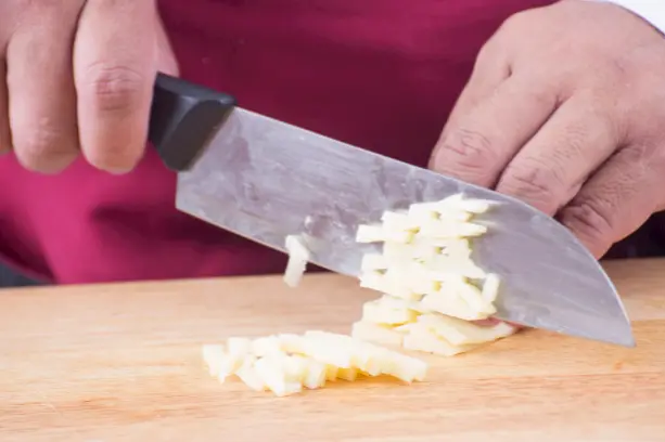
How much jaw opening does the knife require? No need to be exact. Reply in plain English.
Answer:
The span of the knife from edge to edge is 2 in.
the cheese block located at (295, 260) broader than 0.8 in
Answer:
no
